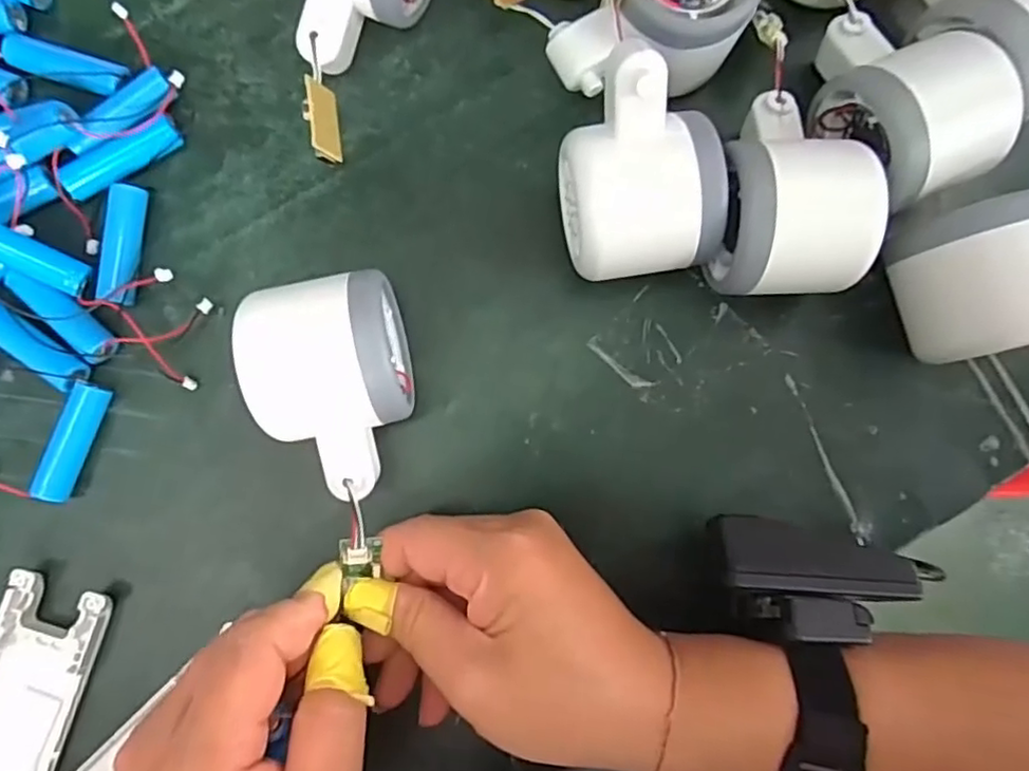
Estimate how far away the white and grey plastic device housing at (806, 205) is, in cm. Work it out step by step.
Edge pixels: (787, 93), (787, 294)
Physical size: about 8.0 cm
Size in pixels = 294 - 93 = 201 px
Focal length: about 660 px
Depth = focal length * physical size / size in pixels = 660 * 8.0 / 201 = 26.3 cm
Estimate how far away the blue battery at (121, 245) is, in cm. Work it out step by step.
Edge pixels: (130, 184), (114, 302)
Physical size: about 5.0 cm
Size in pixels = sqrt((130 - 114)^2 + (302 - 184)^2) = 119 px
Depth = focal length * physical size / size in pixels = 660 * 5.0 / 119 = 27.7 cm
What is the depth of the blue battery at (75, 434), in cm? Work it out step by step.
Edge pixels: (94, 385), (45, 502)
Physical size: about 5.2 cm
Size in pixels = sqrt((94 - 45)^2 + (502 - 385)^2) = 127 px
Depth = focal length * physical size / size in pixels = 660 * 5.2 / 127 = 27.0 cm
